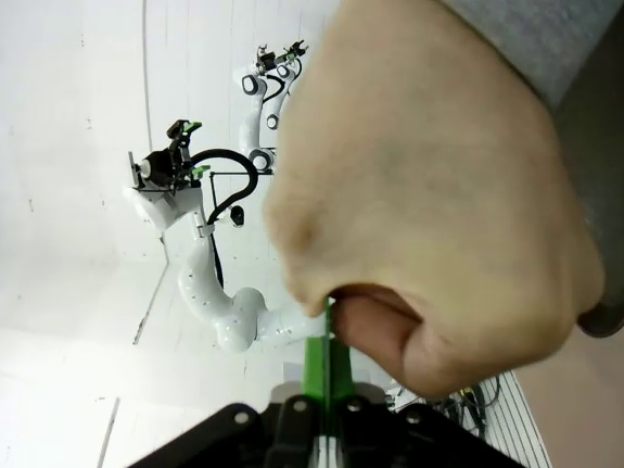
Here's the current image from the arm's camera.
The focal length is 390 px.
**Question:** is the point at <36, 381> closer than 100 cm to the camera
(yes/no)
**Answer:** No

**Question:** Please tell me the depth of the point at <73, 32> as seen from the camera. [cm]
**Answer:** Around 258.1 cm

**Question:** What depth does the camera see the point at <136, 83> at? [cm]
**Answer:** Around 292.7 cm

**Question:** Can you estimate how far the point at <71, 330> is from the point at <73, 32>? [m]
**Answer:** Around 2.672 m

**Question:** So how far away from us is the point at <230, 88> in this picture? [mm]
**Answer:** Around 3063 mm

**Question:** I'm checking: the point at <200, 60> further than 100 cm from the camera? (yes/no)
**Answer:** Yes

